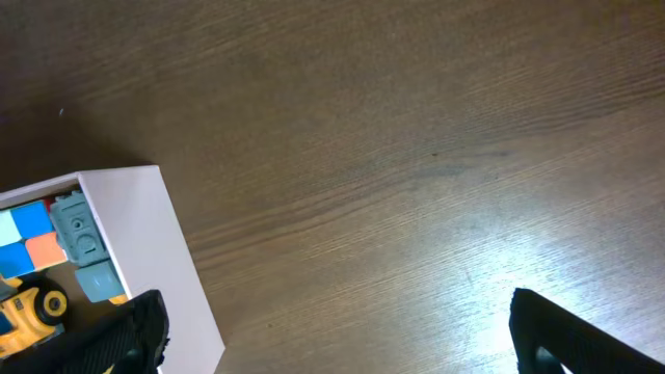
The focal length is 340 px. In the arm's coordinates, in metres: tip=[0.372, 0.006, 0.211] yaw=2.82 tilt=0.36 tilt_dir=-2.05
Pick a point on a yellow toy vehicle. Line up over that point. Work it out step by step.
Yellow toy vehicle: at (33, 310)
Where the gripper would land: (317, 205)
Error right in the picture ~ -0.232 m
Error up in the picture ~ -0.082 m
Picture right, in the arm's axes = (cos(yaw), sin(yaw)) = (cos(2.82), sin(2.82)) = (-0.949, 0.316)
Picture up, in the arm's axes = (-sin(yaw), cos(yaw)) = (-0.316, -0.949)
Move = error right * picture right + error up * picture up = -0.232 * (-0.949, 0.316) + (-0.082) * (-0.316, -0.949) = (0.246, 0.005) m
Target = tip + move = (0.372, 0.006) + (0.246, 0.005) = (0.618, 0.011) m
Distance to move = sqrt(0.246**2 + 0.005**2) = 0.246 m
Lined up already (within 0.02 m)? 0.246 >= 0.02, so no
